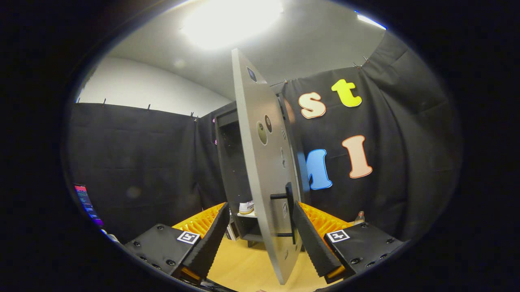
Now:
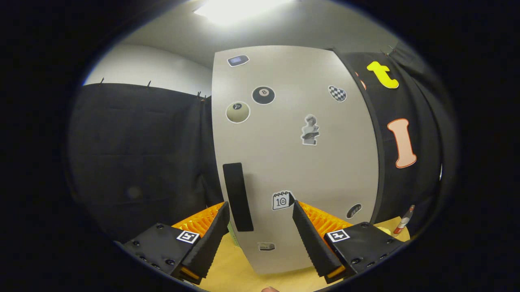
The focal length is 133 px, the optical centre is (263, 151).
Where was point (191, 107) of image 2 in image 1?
[187, 127]
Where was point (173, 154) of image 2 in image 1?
[173, 167]
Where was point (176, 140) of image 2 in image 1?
[175, 155]
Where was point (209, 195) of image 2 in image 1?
[204, 199]
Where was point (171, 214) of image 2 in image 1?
[172, 215]
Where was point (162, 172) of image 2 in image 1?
[164, 182]
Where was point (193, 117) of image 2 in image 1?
[188, 134]
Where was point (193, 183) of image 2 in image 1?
[190, 191]
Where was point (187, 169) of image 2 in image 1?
[185, 179]
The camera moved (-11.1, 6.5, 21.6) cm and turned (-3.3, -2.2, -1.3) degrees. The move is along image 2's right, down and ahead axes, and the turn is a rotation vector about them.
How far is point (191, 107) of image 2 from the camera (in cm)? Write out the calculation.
In image 1: (187, 127)
Lens distortion: too large to triangulate
Depth ~ 114.9 cm
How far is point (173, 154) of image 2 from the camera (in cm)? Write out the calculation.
In image 1: (173, 167)
Lens distortion: too large to triangulate
Depth ~ 91.8 cm
